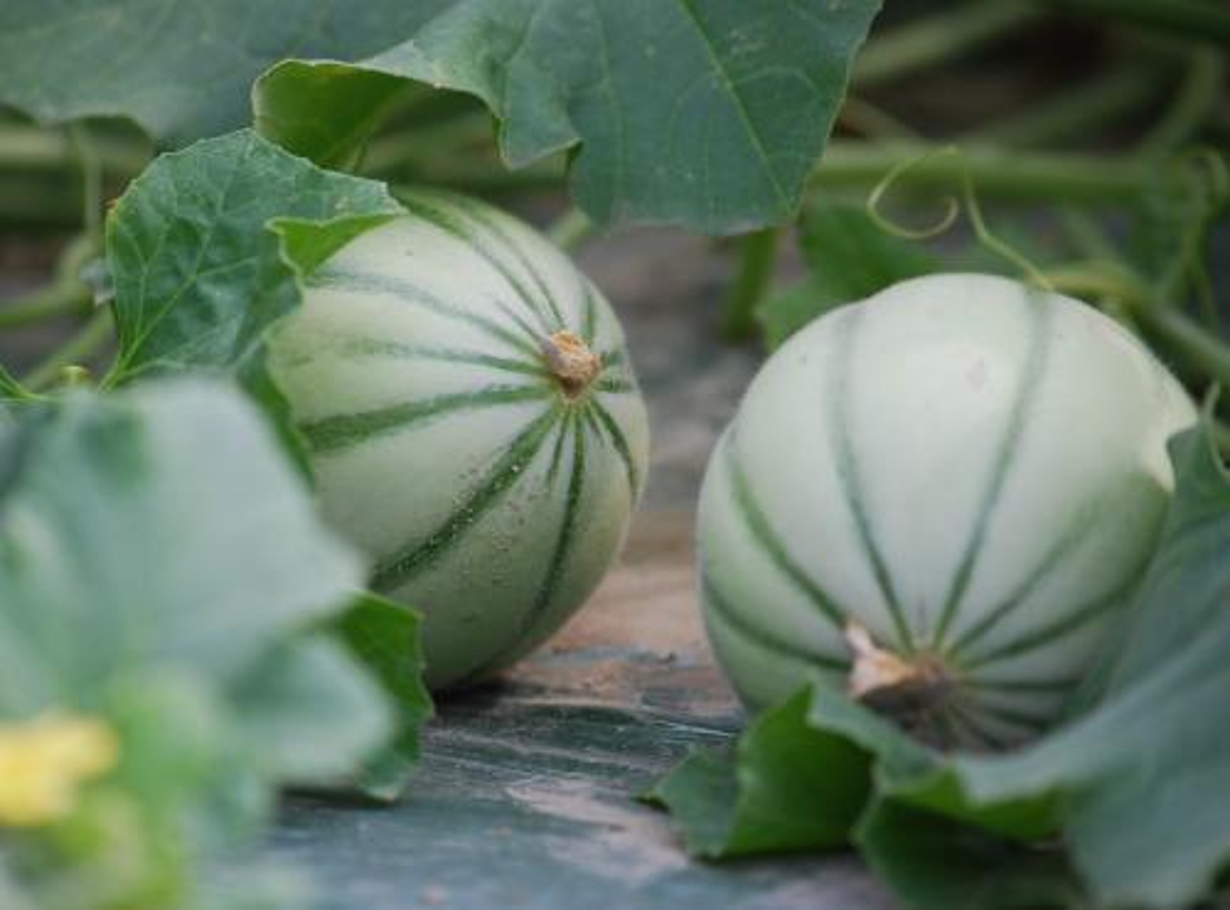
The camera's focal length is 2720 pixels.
**Question:** How broad is the large green leaf near <225, 257>?
**Answer:** roughly 0.085 m

**Question:** Depth comparison between the striped melon near <468, 424> and the vine stem near <992, 173>: which is farther?
**Answer:** the vine stem

**Question:** How far apart are the large green leaf near <225, 257> and the striped melon near <468, 424> in real space, point to point?
**Answer:** roughly 0.078 m

**Question:** What distance is the large green leaf near <225, 257> from the camera at?
**Answer:** roughly 0.714 m

